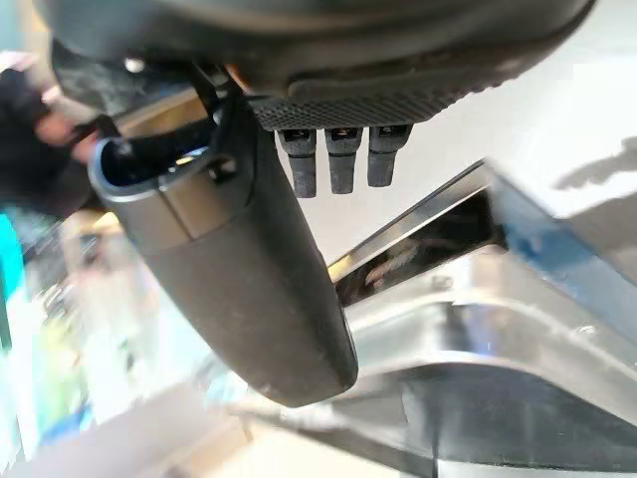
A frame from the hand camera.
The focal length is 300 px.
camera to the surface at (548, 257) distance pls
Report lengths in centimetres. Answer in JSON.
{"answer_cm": 12.5}
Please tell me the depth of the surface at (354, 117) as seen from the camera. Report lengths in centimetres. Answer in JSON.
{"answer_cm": 7.9}
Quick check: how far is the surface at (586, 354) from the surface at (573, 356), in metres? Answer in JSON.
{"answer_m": 0.008}
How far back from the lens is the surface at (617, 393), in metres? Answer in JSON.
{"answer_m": 0.118}
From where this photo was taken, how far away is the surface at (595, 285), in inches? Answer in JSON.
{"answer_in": 5.2}
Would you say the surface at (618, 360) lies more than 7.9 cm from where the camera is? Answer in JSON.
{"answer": true}
